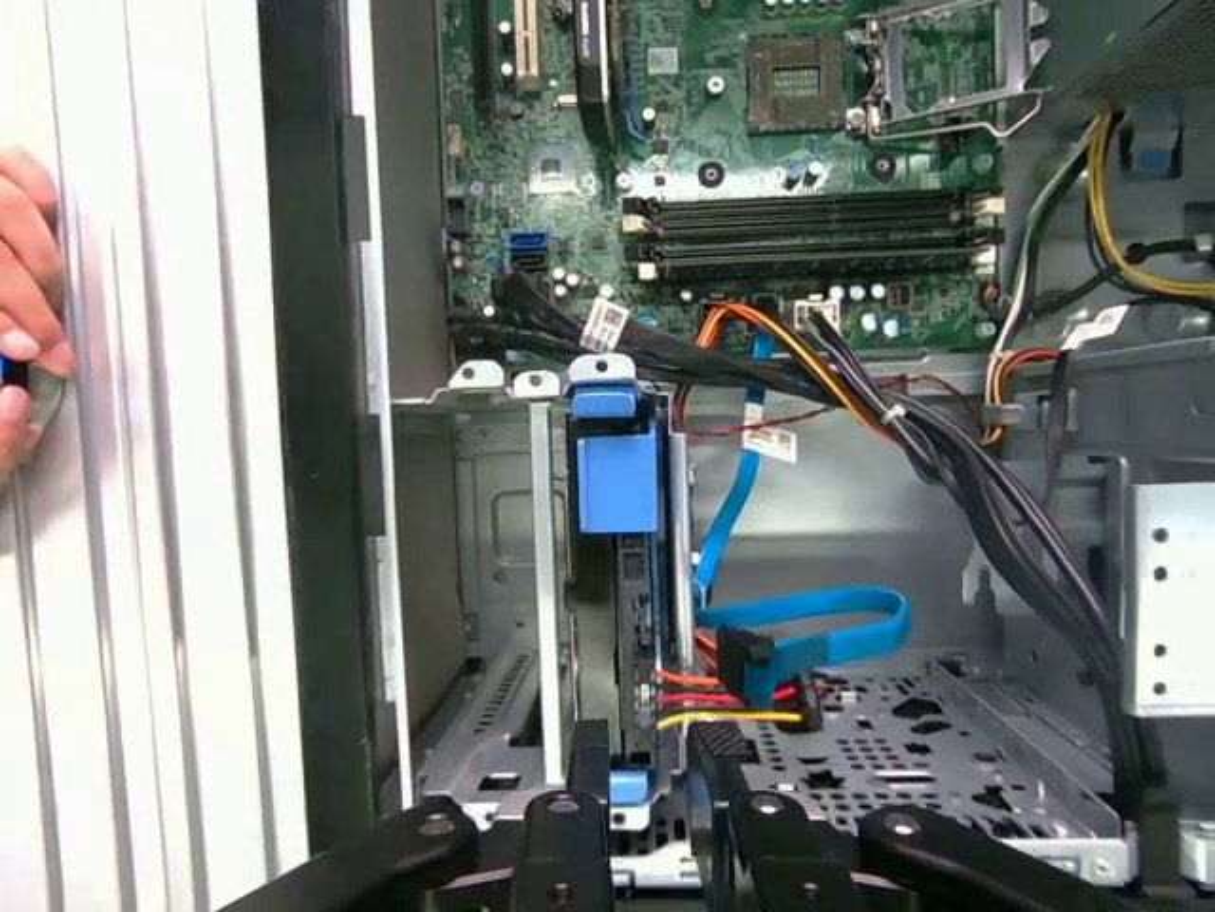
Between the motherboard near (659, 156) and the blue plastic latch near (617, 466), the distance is 7.6 inches.
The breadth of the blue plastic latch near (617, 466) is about 0.8 inches.
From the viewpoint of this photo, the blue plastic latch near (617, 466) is 8.0 inches away.
